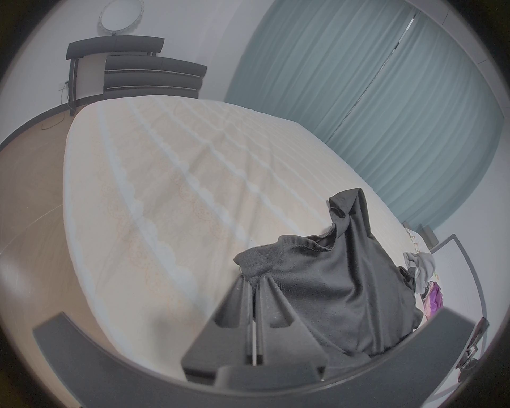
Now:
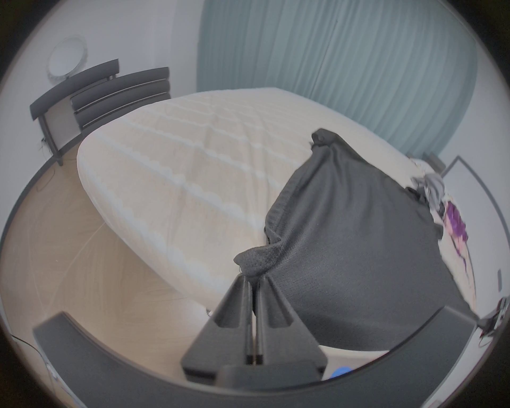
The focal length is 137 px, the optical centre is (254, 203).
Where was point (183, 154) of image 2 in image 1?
[160, 172]
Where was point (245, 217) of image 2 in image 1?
[197, 295]
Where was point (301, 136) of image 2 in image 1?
[307, 188]
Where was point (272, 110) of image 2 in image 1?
[286, 146]
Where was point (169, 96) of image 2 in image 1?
[196, 95]
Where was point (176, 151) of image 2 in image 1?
[154, 164]
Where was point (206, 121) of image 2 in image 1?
[208, 137]
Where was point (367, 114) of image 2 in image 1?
[376, 175]
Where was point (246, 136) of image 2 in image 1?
[245, 172]
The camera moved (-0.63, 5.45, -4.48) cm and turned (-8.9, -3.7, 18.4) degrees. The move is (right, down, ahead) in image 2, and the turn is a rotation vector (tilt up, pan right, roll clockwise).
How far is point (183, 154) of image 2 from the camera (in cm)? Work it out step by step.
Match in image 1: (160, 172)
Lens distortion: too large to triangulate
Depth ≈ 19.8 cm
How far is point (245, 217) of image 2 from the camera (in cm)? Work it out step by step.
Match in image 1: (197, 295)
Lens distortion: too large to triangulate
Depth ≈ 15.5 cm
